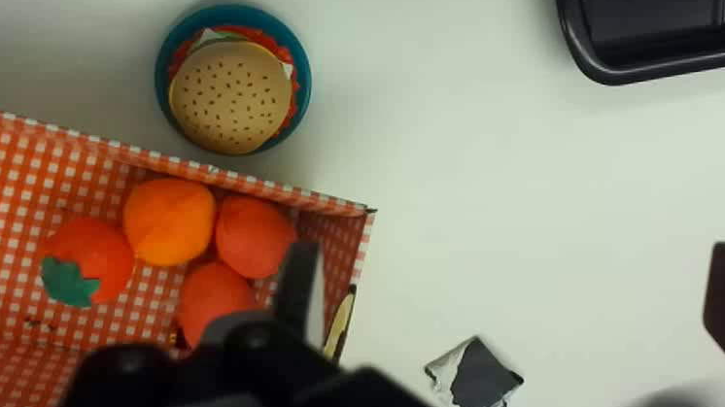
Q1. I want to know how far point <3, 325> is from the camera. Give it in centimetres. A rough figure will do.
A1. 48cm

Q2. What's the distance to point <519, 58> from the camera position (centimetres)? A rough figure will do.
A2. 50cm

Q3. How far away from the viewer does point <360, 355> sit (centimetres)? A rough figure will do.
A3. 57cm

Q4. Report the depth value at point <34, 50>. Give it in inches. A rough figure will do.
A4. 18in

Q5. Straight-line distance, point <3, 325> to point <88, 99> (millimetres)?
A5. 161mm

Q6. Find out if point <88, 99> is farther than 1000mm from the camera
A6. no

